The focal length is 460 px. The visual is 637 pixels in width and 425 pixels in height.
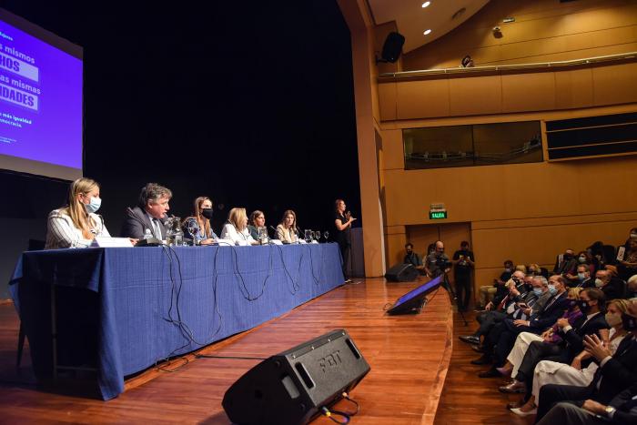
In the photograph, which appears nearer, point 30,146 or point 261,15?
point 30,146

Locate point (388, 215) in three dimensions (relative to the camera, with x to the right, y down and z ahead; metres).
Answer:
(1.40, 0.05, 9.32)

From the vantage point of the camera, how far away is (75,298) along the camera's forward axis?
7.41 ft

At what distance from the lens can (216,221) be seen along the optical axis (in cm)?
827

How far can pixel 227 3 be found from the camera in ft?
22.6

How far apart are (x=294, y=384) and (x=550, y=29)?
1069cm

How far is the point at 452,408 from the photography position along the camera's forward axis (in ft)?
11.1

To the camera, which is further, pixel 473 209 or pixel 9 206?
pixel 473 209

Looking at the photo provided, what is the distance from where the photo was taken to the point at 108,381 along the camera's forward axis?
2.04 metres

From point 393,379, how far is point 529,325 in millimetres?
2471

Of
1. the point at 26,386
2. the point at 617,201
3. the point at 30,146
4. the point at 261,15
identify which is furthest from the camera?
the point at 617,201

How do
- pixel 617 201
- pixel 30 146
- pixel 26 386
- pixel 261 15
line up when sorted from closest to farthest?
1. pixel 26 386
2. pixel 30 146
3. pixel 261 15
4. pixel 617 201

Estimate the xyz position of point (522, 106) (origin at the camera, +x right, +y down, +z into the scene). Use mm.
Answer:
(4042, -2088, 9188)

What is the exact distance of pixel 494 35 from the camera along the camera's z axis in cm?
1008

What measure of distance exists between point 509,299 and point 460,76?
5.33 m

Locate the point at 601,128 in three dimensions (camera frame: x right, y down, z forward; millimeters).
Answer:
(5470, -1615, 8961)

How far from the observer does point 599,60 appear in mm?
8797

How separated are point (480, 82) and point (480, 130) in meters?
0.94

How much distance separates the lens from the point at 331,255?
617cm

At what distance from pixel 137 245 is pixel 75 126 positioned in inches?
165

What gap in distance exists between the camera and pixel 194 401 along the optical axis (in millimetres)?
1910

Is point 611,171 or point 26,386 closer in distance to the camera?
point 26,386

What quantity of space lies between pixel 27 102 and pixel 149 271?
3.98m
